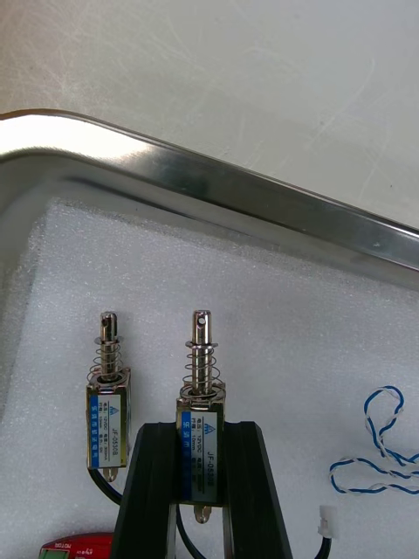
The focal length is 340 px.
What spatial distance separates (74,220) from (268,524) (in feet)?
0.339

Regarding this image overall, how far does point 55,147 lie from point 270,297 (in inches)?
3.53

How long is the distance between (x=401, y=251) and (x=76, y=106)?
117 millimetres

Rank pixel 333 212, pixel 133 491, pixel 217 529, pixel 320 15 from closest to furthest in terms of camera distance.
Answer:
pixel 133 491, pixel 333 212, pixel 320 15, pixel 217 529

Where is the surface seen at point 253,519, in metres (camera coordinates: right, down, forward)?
(0.011, 0.051, 0.069)

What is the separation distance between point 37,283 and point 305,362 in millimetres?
107

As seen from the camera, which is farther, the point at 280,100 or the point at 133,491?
the point at 280,100

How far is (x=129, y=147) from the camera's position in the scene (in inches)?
3.58

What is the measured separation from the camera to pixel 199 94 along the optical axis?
0.121 meters

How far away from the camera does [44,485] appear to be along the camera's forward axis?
133mm

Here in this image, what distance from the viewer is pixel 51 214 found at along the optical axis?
0.118 meters

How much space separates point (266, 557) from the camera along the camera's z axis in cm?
6.1

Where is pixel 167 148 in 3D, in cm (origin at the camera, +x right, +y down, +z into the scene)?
(-0.9, -3.3, 9.2)

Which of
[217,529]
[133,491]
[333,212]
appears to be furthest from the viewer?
[217,529]

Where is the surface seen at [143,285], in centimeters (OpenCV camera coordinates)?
(-2.1, 0.5, 12.6)

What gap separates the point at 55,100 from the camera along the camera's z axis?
0.115m

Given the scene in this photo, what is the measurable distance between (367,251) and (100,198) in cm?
8.8

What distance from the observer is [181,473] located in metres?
0.095

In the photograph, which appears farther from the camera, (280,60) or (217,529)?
(217,529)

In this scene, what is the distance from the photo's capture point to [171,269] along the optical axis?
5.00 inches

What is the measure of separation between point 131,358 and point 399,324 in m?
0.111

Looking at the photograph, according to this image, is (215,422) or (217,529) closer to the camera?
(215,422)

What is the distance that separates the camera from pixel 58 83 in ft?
0.374
